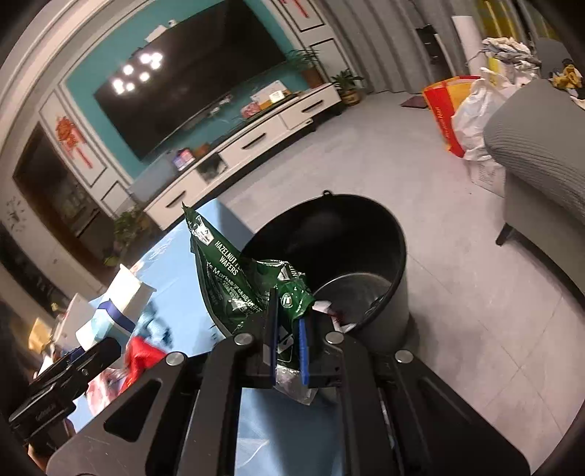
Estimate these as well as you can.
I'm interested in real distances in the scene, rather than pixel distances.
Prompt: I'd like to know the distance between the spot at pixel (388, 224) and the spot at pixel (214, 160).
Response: 182 centimetres

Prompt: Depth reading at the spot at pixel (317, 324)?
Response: 9 centimetres

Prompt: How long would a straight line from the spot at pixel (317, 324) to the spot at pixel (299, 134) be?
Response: 203 centimetres

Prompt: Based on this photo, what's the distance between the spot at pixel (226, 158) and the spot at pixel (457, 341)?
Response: 187 centimetres

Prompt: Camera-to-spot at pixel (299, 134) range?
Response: 188 centimetres

